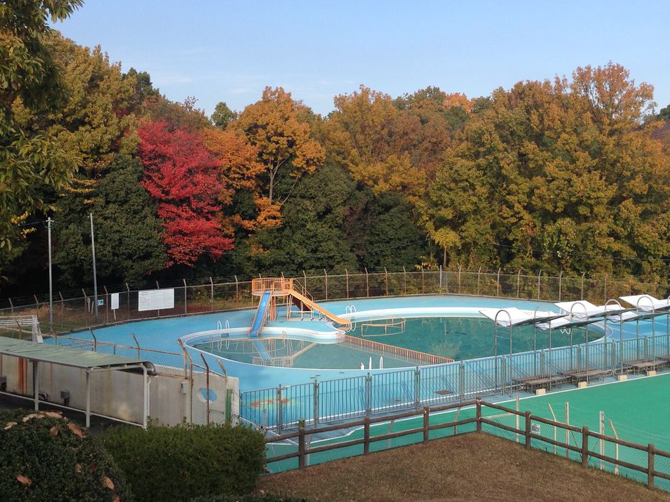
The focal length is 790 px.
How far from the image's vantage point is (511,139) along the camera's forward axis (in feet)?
152

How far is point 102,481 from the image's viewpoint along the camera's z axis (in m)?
5.73

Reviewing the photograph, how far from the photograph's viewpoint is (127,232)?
3505 cm

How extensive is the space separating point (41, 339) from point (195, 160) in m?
15.8

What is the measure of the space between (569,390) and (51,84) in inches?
650

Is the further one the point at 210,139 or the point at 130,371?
the point at 210,139

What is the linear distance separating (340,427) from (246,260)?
29.9m

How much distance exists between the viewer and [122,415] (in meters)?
14.9

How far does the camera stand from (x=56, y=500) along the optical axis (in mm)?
5497

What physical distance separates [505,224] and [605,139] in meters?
7.29

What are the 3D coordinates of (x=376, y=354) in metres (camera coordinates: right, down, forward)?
(1.49, 3.73, 28.59)

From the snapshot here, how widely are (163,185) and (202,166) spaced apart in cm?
254

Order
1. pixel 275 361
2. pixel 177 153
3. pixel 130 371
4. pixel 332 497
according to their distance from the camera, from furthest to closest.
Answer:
pixel 177 153 > pixel 275 361 > pixel 130 371 > pixel 332 497

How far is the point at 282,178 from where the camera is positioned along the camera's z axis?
44816mm

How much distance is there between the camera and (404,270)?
147 ft

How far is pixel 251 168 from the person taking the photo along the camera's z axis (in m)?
42.6

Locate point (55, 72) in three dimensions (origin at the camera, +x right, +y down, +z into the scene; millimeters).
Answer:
(-3318, -2129, 9499)

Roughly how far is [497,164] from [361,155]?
933cm

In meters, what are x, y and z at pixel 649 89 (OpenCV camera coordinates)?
(17.28, -8.87, 42.14)

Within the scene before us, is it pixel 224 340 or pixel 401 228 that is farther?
pixel 401 228

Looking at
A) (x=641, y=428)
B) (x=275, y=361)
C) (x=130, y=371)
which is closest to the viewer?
(x=130, y=371)

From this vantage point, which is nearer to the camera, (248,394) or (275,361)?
(248,394)

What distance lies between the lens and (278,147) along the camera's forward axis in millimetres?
44004
